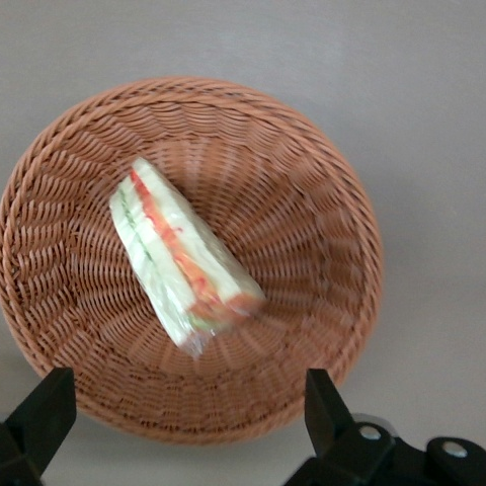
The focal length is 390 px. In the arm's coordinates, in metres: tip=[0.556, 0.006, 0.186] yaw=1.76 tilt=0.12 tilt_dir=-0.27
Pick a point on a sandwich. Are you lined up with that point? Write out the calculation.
Sandwich: at (182, 258)
Going straight down, the gripper lands at: (205, 312)
Offset right in the image ≈ -0.016 m
Offset up in the image ≈ 0.024 m
Image right, in the arm's axes = (cos(yaw), sin(yaw)) = (cos(1.76), sin(1.76)) = (-0.188, 0.982)
Image up, in the arm's axes = (-sin(yaw), cos(yaw)) = (-0.982, -0.188)
Move = offset right × image right + offset up × image up = -0.016 × (-0.188, 0.982) + 0.024 × (-0.982, -0.188) = (-0.021, -0.020) m
Goal = tip + move = (0.556, 0.006) + (-0.021, -0.020) = (0.535, -0.014) m
Distance to move = √((-0.021)² + (-0.020)²) = 0.029 m
Lined up (within 0.02 m)? 0.029 ≥ 0.02, so no
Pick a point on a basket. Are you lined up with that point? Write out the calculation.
Basket: at (57, 192)
Going straight down, the gripper lands at: (205, 312)
Offset right in the image ≈ -0.122 m
Offset up in the image ≈ 0.055 m
Image right, in the arm's axes = (cos(yaw), sin(yaw)) = (cos(1.76), sin(1.76)) = (-0.188, 0.982)
Image up, in the arm's axes = (-sin(yaw), cos(yaw)) = (-0.982, -0.188)
Move = offset right × image right + offset up × image up = -0.122 × (-0.188, 0.982) + 0.055 × (-0.982, -0.188) = (-0.031, -0.130) m
Goal = tip + move = (0.556, 0.006) + (-0.031, -0.130) = (0.525, -0.124) m
Distance to move = √((-0.031)² + (-0.130)²) = 0.134 m
Lined up (within 0.02 m)? 0.134 ≥ 0.02, so no
